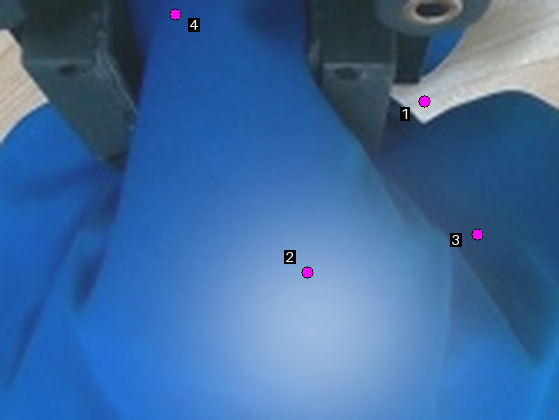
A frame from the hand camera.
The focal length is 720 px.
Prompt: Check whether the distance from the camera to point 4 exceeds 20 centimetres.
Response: nope

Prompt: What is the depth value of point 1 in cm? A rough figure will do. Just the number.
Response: 19

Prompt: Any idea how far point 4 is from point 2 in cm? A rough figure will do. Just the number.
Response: 3

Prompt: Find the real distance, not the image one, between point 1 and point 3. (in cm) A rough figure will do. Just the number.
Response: 11

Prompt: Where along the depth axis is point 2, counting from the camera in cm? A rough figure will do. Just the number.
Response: 7

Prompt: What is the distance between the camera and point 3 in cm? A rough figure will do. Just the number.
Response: 9

